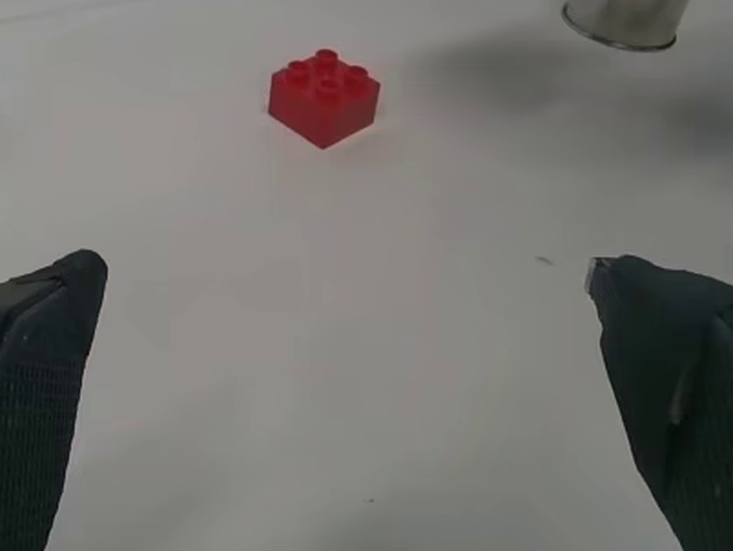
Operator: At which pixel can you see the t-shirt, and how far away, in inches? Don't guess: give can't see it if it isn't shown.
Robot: can't see it
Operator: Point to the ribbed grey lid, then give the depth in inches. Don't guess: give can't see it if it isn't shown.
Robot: can't see it
Operator: Is pixel (75, 373) less than 1.8 inches out from the lens? Write 1 for yes and 0 for no.
Robot: 0
